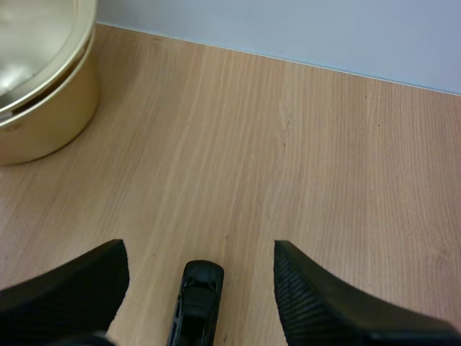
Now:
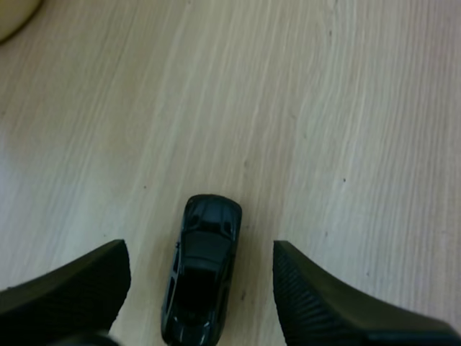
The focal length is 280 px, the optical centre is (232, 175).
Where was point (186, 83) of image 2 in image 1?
[185, 179]
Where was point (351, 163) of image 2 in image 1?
[301, 235]
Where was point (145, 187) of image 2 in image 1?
[154, 255]
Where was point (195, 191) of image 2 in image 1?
[191, 258]
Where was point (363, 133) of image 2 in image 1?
[309, 214]
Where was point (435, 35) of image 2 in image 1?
[354, 146]
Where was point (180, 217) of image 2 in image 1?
[179, 277]
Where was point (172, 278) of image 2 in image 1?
[174, 323]
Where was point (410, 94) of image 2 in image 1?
[340, 186]
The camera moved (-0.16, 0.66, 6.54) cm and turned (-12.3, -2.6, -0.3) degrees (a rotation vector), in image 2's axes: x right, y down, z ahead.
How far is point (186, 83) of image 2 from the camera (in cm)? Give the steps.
In image 1: (185, 179)
Lens distortion: small
With the camera's turn undone = (185, 179) rotated by (12.3, 2.6, 0.3) degrees = (197, 118)
Shift in y = 118 − 83 = 35 px
Pixels from centre = 118 − 175 = -57 px
Depth = (focal length × move down − pixels from centre × move ahead) / shift = (280 × 0.66 − (-57) × 6.54) / 35 = (184.8 − (-372.78)) / 35 = 557.58 / 35 = 15.9 cm
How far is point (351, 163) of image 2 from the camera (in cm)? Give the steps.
In image 1: (301, 235)
Lens distortion: small
With the camera's turn undone = (301, 235) rotated by (12.3, 2.6, 0.3) degrees = (313, 175)
Shift in x = 313 − 351 = -38 px
Pixels from centre = 313 − 232 = 81 px
Depth = (focal length × move right − pixels from centre × move ahead) / shift = (280 × (-0.16) − 81 × 6.54) / (-38) = (-44.8 − 529.74) / (-38) = -574.54 / (-38) = 15.1 cm
